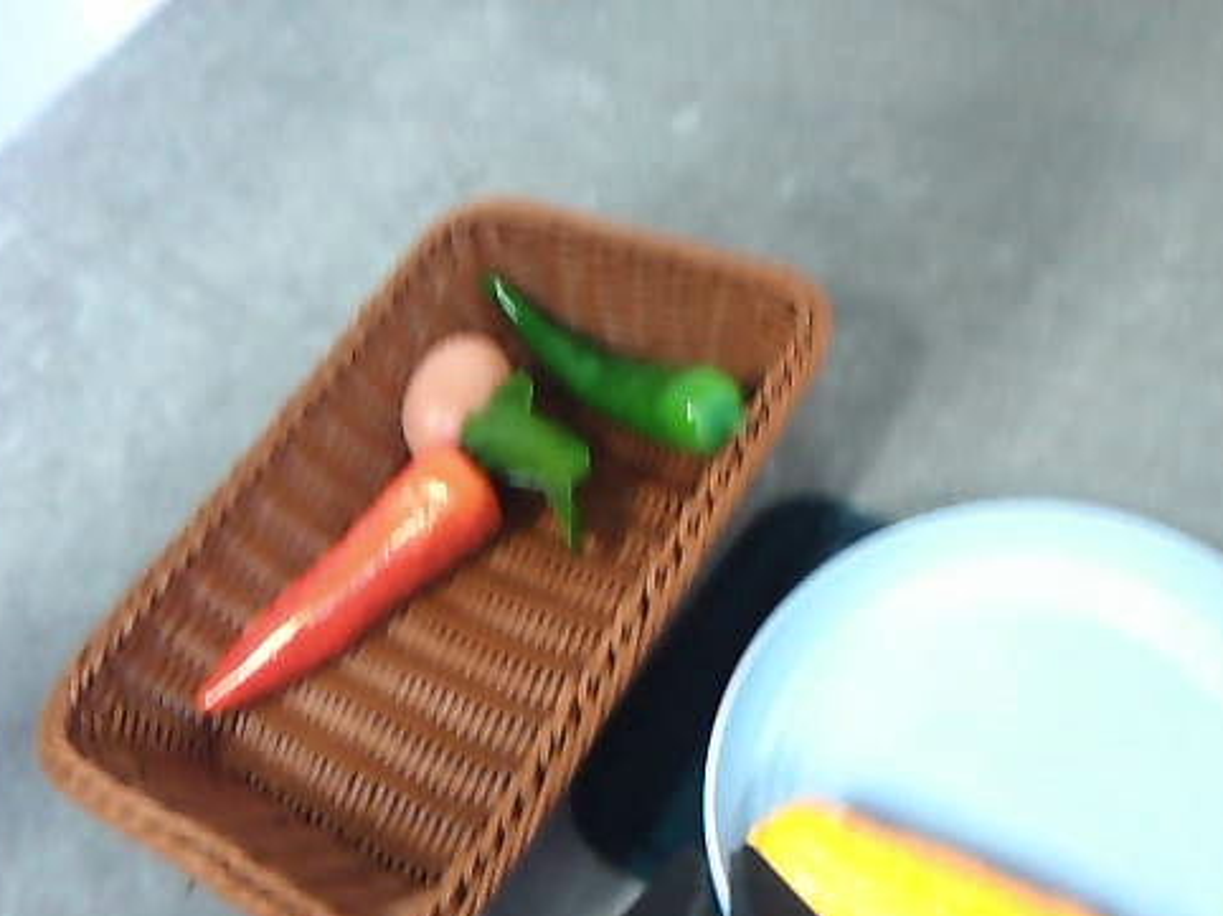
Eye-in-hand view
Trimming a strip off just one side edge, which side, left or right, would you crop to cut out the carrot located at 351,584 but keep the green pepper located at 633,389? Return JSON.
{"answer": "left"}

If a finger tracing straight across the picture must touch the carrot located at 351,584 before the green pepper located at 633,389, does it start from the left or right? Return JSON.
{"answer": "left"}

